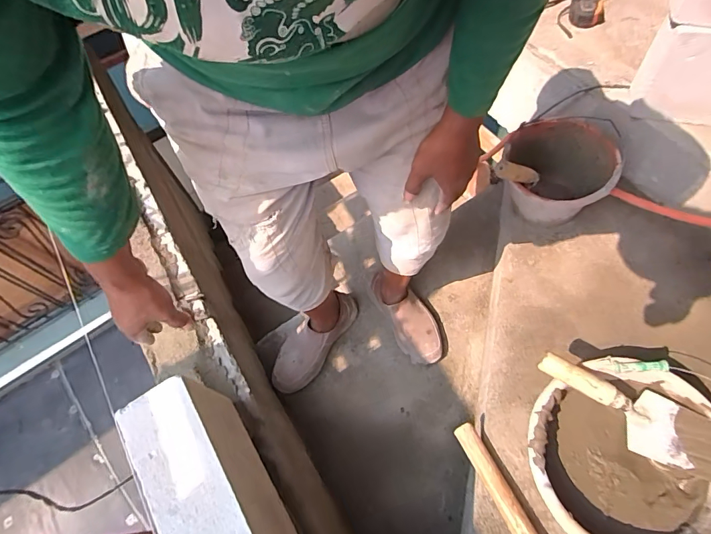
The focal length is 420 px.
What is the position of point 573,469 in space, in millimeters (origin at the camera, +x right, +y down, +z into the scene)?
(338, 313, 620)

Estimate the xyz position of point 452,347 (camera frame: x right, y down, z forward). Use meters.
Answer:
(0.249, 0.203, 1.050)

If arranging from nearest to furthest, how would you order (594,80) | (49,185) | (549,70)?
1. (49,185)
2. (594,80)
3. (549,70)

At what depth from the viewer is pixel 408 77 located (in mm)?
473

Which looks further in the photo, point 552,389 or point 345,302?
point 345,302

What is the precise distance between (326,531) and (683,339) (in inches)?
32.30

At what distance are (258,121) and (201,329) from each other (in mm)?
568

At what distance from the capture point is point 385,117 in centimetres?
49.7

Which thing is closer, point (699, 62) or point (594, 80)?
point (699, 62)

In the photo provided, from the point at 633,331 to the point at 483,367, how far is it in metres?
0.34

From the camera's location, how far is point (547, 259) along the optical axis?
0.94 m

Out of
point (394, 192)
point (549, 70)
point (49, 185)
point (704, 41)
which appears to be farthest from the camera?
point (549, 70)

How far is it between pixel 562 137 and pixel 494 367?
0.58 m

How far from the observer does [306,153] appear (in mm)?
507

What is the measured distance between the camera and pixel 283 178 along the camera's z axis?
539mm

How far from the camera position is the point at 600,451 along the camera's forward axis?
627 millimetres

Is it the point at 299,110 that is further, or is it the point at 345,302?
the point at 345,302

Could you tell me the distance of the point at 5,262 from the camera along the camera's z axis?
2.34m

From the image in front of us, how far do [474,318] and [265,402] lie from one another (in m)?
0.55

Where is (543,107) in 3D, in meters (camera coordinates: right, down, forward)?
(0.514, -0.437, 1.105)

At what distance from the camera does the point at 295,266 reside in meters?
0.69

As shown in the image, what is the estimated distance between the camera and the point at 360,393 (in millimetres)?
1030

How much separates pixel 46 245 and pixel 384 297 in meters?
2.19
